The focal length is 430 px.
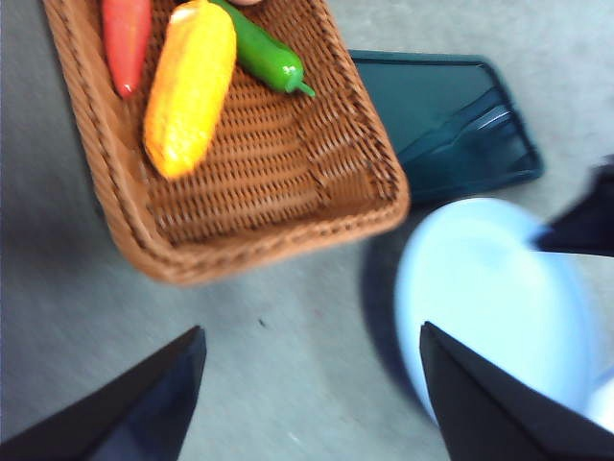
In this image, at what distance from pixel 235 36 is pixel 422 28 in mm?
286

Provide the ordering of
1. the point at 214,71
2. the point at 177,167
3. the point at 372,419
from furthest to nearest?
the point at 372,419 > the point at 214,71 > the point at 177,167

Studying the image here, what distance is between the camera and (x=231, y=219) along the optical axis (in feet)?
0.992

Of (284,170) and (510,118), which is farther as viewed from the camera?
(510,118)

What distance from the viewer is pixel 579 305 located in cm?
41.8

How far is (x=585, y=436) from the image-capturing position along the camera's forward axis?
0.069 metres

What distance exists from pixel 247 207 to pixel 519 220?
26.6 centimetres

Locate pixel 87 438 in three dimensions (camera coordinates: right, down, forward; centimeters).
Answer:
(-3.7, 3.4, 7.1)

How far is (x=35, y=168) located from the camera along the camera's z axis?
273 mm

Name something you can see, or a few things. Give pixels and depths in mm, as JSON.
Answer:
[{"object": "corn", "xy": [190, 86], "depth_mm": 272}, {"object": "green pepper", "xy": [264, 53], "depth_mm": 332}, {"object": "plate", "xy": [489, 289], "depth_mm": 399}, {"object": "wicker basket", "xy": [260, 241], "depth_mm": 247}, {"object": "flat black tray", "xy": [441, 115], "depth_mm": 462}, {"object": "carrot", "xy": [126, 39], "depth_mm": 289}]

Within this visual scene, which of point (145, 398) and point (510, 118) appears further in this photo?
point (510, 118)

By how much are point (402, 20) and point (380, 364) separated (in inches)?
15.21

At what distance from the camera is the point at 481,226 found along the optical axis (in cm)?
41.6

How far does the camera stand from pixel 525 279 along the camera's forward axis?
0.424 meters

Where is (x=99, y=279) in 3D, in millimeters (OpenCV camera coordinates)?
(-130, 30, 265)

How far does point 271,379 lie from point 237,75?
235 millimetres

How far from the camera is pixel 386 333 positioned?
0.338 meters

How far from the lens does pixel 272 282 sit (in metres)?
0.313
